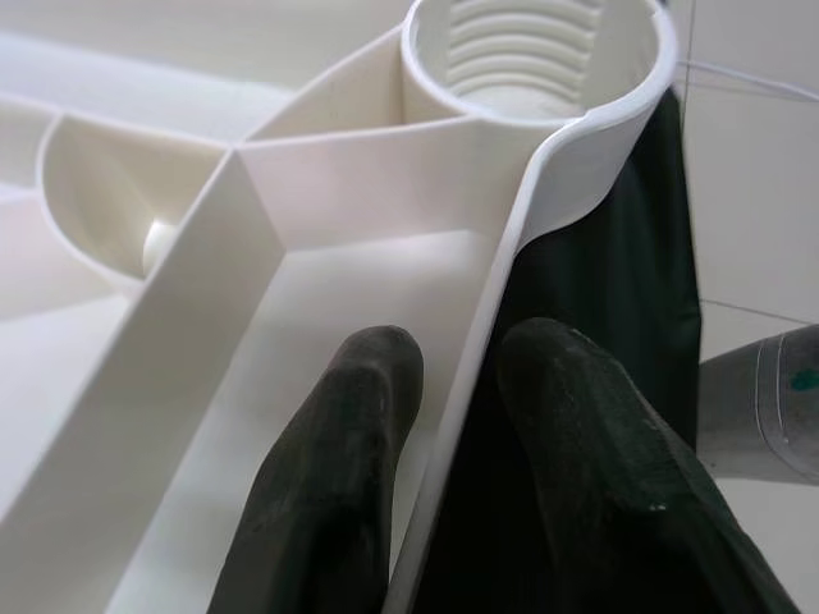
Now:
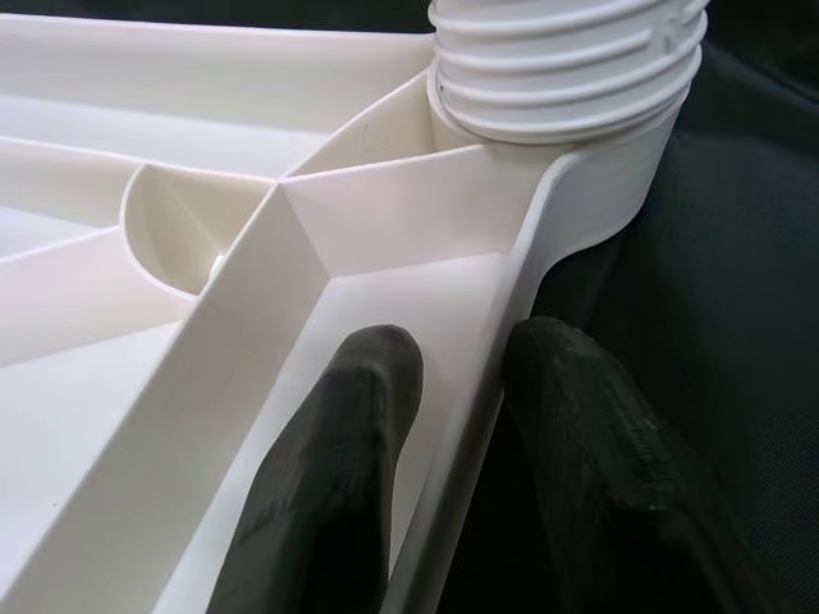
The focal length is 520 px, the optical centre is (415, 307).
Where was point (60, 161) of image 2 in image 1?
out of view
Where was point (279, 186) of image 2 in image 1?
[235, 152]
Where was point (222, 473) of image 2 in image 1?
[185, 461]
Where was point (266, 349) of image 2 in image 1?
[227, 329]
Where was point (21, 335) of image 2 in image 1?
out of view
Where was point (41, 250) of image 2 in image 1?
out of view
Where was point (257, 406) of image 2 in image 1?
[218, 388]
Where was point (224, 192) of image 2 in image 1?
[173, 155]
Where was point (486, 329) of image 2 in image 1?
[481, 329]
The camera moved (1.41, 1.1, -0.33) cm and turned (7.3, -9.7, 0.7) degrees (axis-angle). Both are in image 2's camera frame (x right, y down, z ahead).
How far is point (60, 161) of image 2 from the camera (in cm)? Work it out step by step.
Match in image 1: out of view, so can't triangulate
Depth ≈ 15.4 cm
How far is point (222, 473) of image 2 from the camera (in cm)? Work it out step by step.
Match in image 1: (185, 461)
Lens distortion: small
Corrected for the turn = (185, 461) rotated by (-7.3, 9.7, -0.7) degrees = (278, 527)
Disparity in x = 278 - 222 = 56 px
Pixels from centre = 278 - 415 = -137 px
Depth = (focal length × move right - pixels from centre × move ahead) / disparity = (520 × 1.41 - (-137) × (-0.33)) / 56 = (733.2 - 45.21) / 56 = 687.99 / 56 = 12.3 cm
